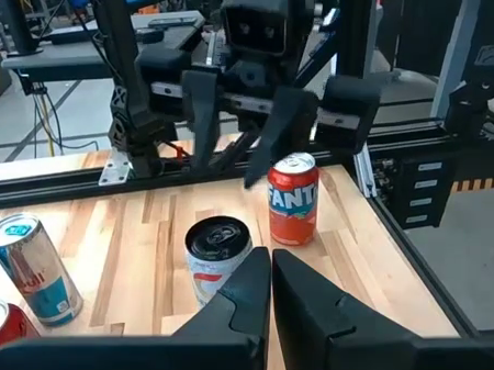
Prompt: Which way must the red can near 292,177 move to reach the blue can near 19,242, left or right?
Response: left

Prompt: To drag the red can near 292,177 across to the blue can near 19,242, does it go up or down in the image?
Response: down

